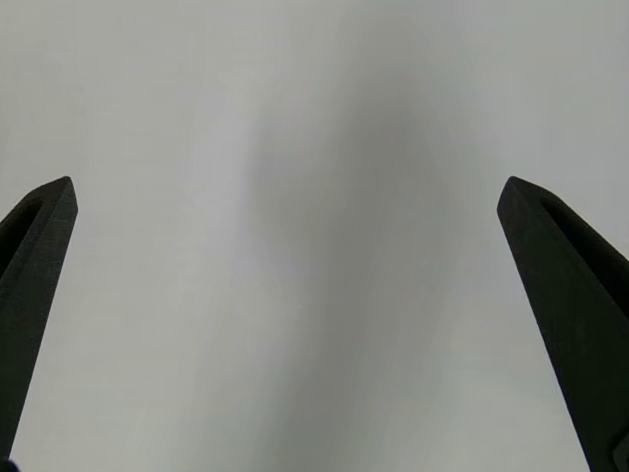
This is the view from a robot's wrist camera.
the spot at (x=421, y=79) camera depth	0.409 m
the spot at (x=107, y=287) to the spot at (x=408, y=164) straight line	0.211 m
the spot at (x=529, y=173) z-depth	0.380 m
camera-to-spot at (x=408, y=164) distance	0.379 m
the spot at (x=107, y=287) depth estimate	0.332 m
